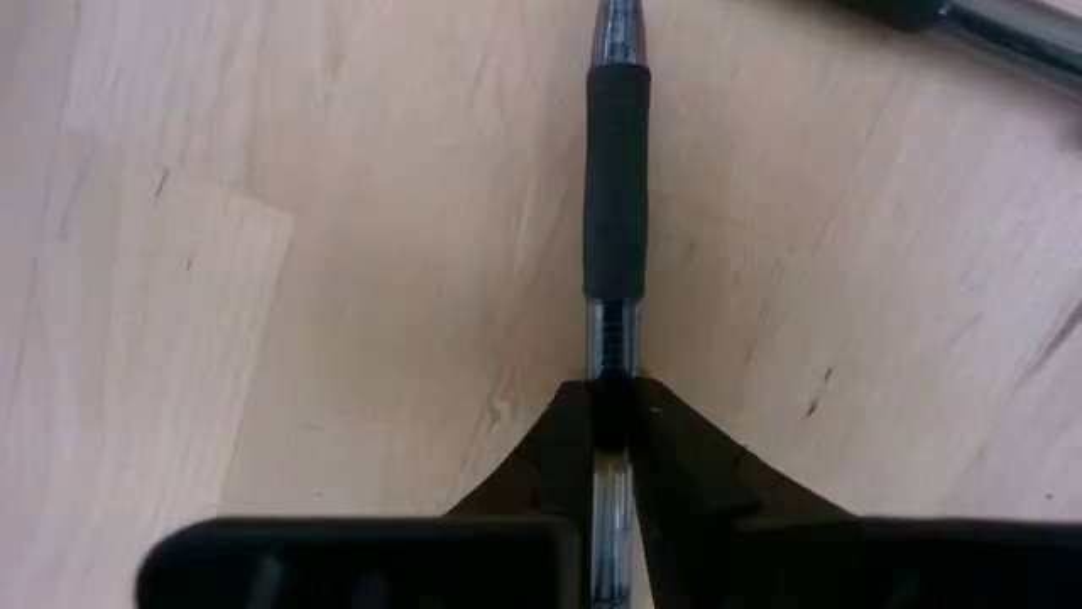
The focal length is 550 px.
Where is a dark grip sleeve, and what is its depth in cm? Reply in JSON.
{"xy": [617, 83], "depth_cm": 8.1}
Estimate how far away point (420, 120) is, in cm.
8.8
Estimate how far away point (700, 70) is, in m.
0.083
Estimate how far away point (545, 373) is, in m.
0.097
